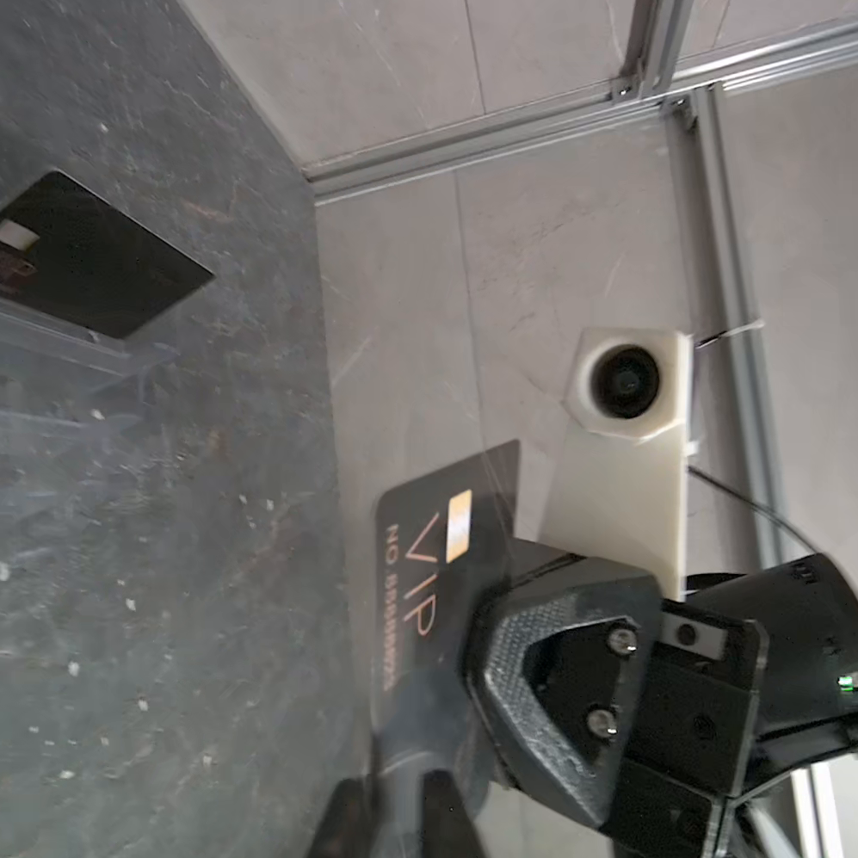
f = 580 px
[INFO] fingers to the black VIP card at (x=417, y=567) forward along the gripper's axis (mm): 25
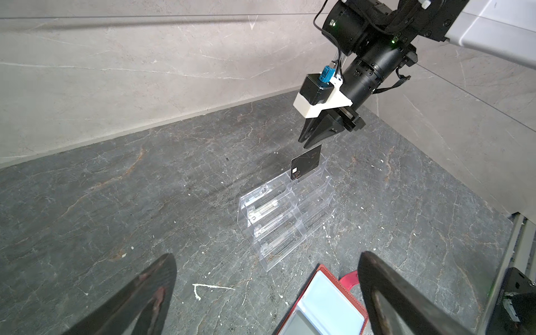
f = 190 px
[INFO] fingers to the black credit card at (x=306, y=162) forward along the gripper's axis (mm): 273
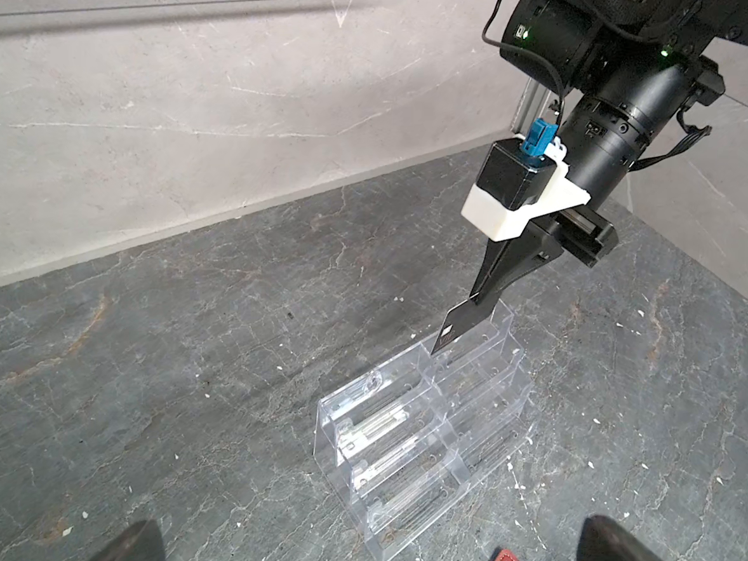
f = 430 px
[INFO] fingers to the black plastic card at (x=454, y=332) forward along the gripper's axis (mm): 259
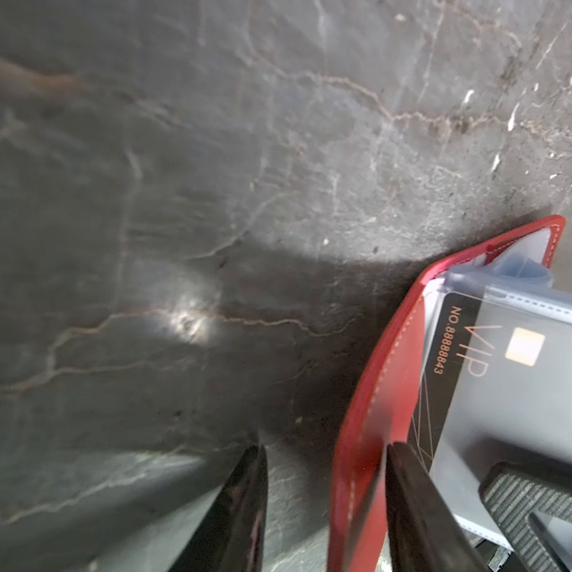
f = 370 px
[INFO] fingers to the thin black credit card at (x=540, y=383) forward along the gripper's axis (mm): 25
